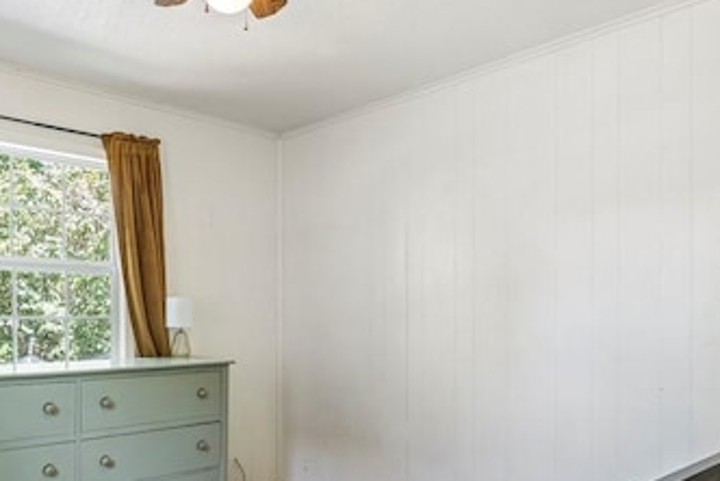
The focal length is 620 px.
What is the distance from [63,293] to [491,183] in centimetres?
226

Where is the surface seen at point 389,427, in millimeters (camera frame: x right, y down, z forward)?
(151, 1053, 3409)

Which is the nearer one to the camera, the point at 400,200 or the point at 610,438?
the point at 610,438

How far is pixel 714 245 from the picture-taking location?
250 centimetres

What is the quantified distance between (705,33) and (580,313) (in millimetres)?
1133

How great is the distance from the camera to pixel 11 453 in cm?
228

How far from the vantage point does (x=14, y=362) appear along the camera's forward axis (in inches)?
111

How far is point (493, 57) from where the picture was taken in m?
3.13

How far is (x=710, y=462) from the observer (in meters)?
1.53

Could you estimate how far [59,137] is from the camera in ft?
10.2

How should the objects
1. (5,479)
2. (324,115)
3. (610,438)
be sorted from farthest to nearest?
(324,115) > (610,438) > (5,479)

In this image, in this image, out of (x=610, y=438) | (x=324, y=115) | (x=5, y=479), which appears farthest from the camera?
(x=324, y=115)

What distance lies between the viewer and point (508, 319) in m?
3.01

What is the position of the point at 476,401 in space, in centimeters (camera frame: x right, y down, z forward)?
(55, 80, 307)

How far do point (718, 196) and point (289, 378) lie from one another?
99.3 inches

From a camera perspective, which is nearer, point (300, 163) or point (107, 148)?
point (107, 148)

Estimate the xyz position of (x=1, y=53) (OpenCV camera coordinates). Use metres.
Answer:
(-1.69, -0.88, 2.80)

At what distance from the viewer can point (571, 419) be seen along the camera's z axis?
109 inches

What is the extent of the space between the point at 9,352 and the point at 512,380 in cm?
247

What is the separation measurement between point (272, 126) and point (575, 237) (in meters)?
2.05

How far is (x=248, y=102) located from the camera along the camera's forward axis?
3.59 m

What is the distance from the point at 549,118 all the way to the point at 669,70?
47 cm

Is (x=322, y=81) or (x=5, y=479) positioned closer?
(x=5, y=479)
